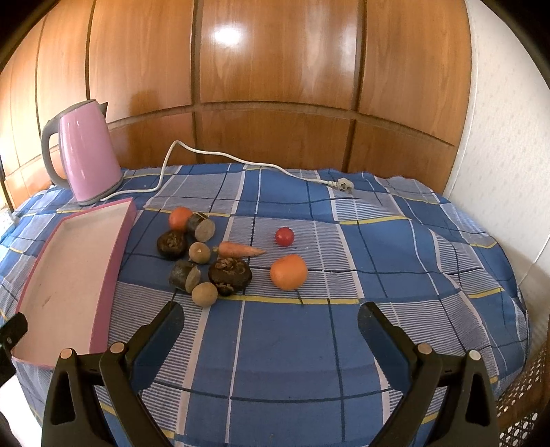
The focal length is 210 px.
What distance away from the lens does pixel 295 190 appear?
1.243 feet

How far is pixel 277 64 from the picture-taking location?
1.141 feet

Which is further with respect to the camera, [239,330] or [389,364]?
[239,330]

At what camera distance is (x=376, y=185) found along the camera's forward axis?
0.455m

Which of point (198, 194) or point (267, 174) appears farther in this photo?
point (267, 174)

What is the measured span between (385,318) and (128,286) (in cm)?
25.9

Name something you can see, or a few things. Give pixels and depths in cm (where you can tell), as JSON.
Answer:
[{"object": "pink-rimmed tray", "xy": [116, 237], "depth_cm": 22.6}, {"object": "carrot", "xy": [240, 250], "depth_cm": 25.8}, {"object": "pink kettle", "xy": [87, 154]}, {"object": "red cherry tomato", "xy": [285, 237], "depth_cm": 27.7}]

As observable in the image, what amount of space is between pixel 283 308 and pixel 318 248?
10.9 cm

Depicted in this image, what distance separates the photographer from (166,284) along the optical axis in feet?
0.731

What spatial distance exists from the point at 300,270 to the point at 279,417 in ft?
0.472

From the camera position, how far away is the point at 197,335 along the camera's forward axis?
17.8cm

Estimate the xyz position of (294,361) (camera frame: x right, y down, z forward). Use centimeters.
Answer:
(2.1, 10.7, 16.4)

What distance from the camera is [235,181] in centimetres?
42.0

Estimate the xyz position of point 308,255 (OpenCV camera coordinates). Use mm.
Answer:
(50, 21, 273)

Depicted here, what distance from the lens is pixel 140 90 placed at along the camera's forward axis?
0.365 meters

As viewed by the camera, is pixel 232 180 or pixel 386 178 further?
pixel 386 178

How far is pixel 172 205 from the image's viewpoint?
1.141ft

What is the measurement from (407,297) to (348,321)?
9.4 cm
